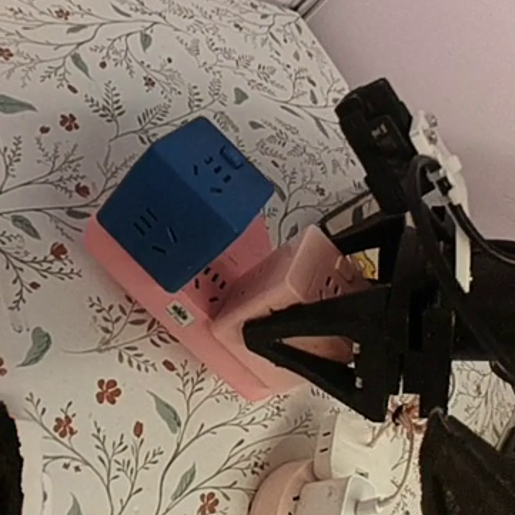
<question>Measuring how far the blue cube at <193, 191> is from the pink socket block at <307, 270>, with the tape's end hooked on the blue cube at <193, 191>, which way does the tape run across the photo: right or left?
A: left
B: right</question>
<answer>B</answer>
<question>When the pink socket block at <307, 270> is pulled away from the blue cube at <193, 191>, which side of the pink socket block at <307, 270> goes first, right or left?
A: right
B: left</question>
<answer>A</answer>
